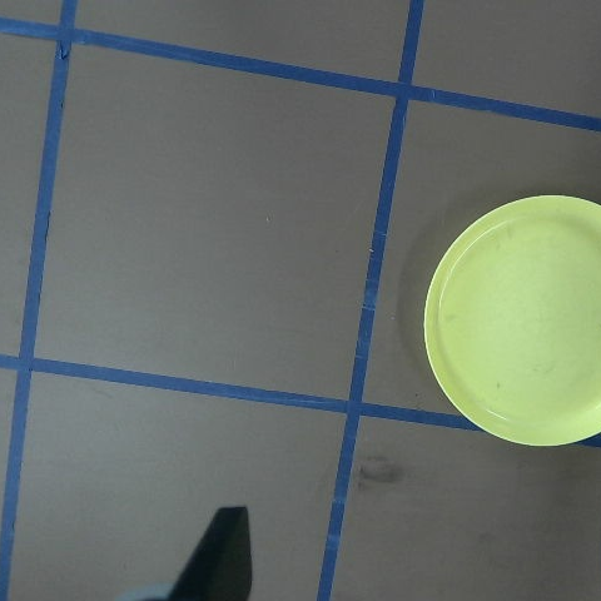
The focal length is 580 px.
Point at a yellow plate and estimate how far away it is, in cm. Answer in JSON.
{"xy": [546, 322], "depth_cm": 43.8}
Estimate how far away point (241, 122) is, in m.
0.415
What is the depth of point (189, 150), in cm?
41.5
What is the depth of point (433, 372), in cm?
44.0
